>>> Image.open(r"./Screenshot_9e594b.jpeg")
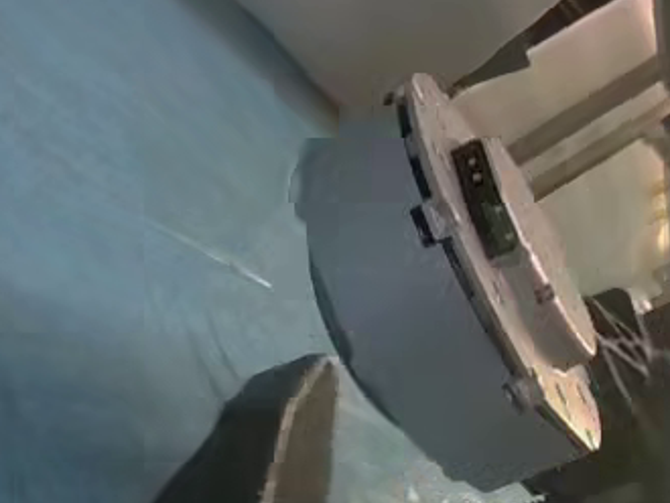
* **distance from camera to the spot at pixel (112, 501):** 204 mm
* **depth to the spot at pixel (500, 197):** 148 mm
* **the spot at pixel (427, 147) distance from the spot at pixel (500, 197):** 17 mm
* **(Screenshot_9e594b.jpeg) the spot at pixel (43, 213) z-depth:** 260 mm
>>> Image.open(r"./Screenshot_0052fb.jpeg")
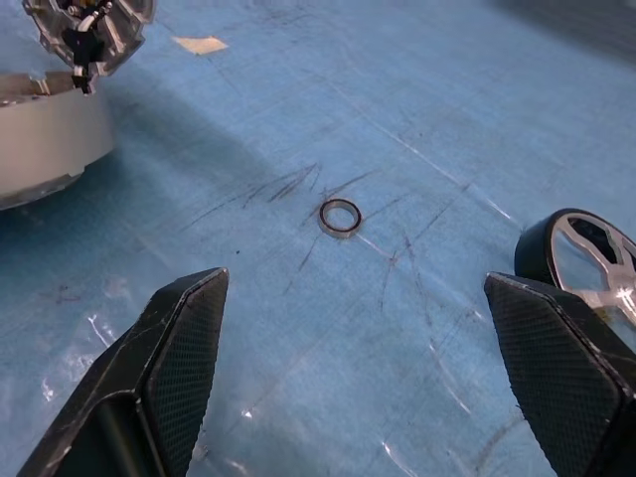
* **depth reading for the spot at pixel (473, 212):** 202 mm
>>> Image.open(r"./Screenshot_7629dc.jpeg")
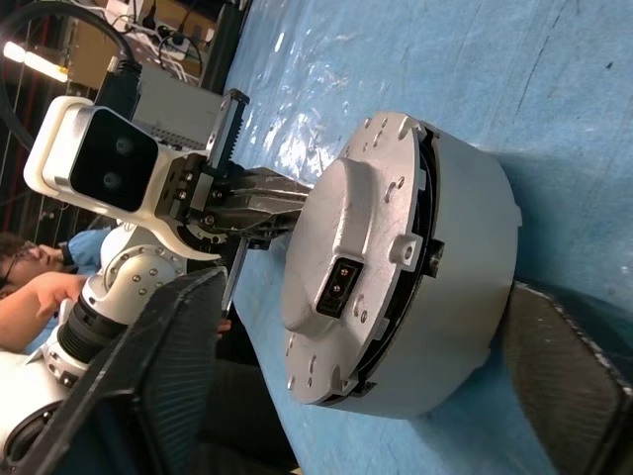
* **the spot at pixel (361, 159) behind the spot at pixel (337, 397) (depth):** 20 mm
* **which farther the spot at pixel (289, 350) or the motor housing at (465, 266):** The spot at pixel (289, 350)
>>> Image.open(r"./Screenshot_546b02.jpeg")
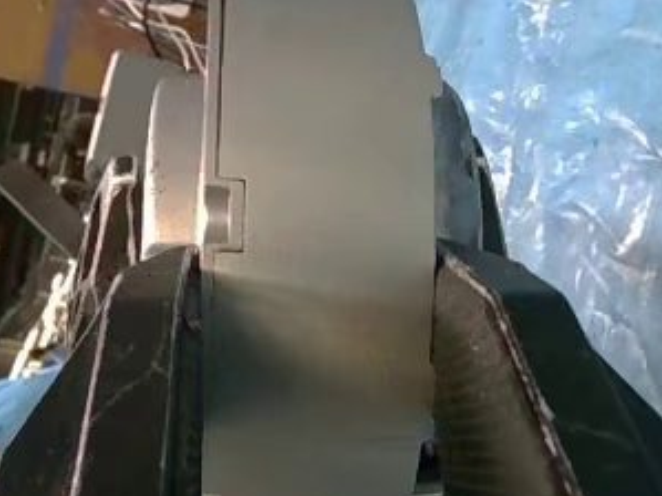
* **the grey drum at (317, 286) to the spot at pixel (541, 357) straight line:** 25 mm
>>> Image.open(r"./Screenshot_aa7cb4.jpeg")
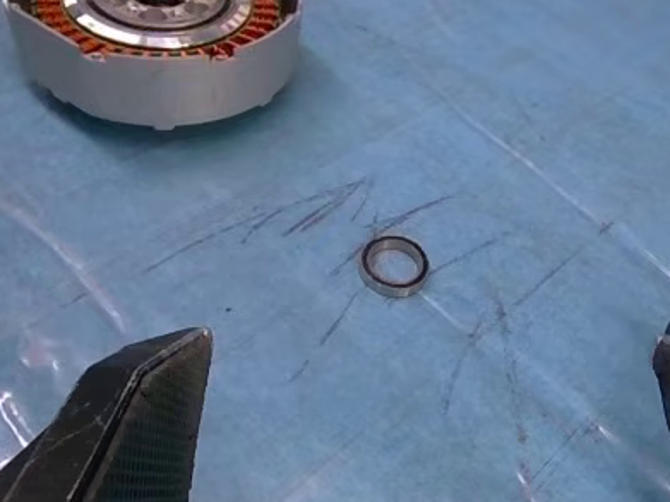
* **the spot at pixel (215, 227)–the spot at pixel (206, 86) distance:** 45 mm
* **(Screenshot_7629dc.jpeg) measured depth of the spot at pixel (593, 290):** 90 mm
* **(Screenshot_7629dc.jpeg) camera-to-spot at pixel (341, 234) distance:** 96 mm
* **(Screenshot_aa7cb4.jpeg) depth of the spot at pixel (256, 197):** 211 mm
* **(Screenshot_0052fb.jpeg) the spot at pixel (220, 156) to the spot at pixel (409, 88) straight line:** 147 mm
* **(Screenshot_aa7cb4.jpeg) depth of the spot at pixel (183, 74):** 206 mm
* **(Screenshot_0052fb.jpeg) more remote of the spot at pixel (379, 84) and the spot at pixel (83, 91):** The spot at pixel (379, 84)
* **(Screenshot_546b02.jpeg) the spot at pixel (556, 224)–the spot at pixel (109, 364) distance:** 231 mm
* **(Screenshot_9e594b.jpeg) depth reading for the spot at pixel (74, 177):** 295 mm
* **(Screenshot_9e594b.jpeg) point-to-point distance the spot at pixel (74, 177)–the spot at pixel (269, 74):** 467 mm
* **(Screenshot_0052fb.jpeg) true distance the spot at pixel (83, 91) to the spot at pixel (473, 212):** 183 mm
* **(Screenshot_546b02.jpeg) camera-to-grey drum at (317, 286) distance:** 91 mm
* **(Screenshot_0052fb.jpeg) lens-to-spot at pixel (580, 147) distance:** 264 mm
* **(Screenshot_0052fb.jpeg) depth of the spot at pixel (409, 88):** 266 mm
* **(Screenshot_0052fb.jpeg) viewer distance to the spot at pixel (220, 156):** 196 mm
